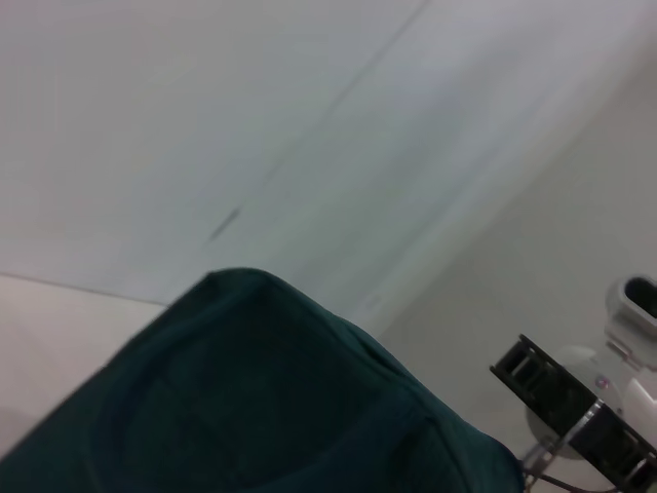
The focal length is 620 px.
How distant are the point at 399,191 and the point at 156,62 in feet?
2.02

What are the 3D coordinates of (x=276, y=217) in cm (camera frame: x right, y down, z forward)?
(-5.7, -4.0, 78.2)

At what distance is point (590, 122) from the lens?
5.556ft

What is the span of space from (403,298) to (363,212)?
669mm

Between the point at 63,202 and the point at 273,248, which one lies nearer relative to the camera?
the point at 63,202

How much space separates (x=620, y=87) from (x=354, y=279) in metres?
0.99

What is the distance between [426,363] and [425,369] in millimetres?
17

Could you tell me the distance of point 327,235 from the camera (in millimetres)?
945

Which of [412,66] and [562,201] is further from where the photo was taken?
[562,201]

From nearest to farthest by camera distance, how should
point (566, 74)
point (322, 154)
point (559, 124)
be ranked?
point (322, 154), point (566, 74), point (559, 124)

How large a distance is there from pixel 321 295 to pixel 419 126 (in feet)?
1.19

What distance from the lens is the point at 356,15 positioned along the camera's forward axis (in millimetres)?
616

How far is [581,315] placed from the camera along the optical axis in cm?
166.1

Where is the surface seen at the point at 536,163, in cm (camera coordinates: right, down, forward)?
(54.5, -21.7, 160.0)

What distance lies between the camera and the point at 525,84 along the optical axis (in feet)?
3.62

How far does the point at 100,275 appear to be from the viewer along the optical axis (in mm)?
607

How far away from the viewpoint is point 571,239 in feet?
5.53

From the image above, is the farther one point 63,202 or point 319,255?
point 319,255

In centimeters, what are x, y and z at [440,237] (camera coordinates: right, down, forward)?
(27.4, -2.7, 144.3)

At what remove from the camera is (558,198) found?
1703mm

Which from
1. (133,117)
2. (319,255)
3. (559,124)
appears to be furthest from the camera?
(559,124)

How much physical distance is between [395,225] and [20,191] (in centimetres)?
76.2

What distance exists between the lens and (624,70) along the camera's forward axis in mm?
1561
